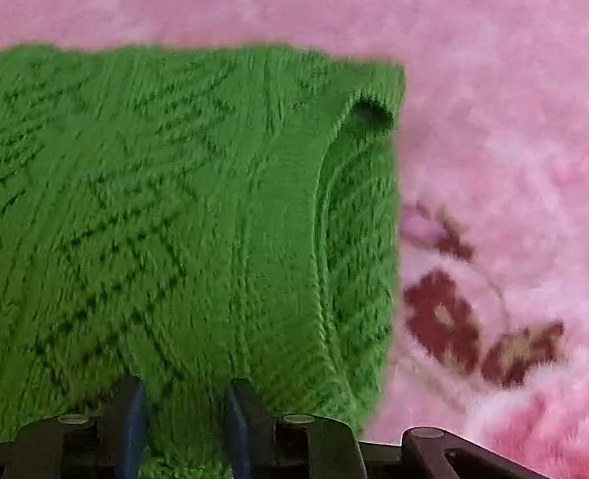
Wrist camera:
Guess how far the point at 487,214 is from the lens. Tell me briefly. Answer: About 26.4 cm.
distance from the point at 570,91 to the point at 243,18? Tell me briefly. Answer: About 27.8 cm apart.
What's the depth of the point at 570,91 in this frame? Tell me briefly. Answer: The camera is 40.0 cm from the point at 570,91.
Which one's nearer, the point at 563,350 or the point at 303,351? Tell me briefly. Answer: The point at 303,351 is nearer.
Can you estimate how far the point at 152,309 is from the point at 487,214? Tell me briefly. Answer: Estimated: 16.8 cm.
